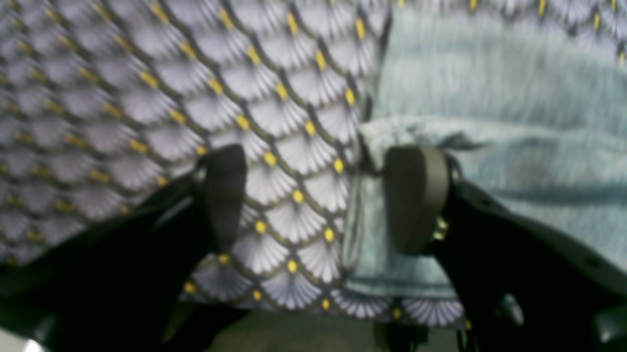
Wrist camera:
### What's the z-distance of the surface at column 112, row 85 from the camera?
15.6 cm

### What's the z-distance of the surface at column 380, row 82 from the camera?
14.9 cm

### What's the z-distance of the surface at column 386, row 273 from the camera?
14.6 cm

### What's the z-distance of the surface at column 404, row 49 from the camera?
14.8 cm

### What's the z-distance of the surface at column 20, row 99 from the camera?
15.9 cm

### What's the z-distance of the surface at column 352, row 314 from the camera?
15.3 cm

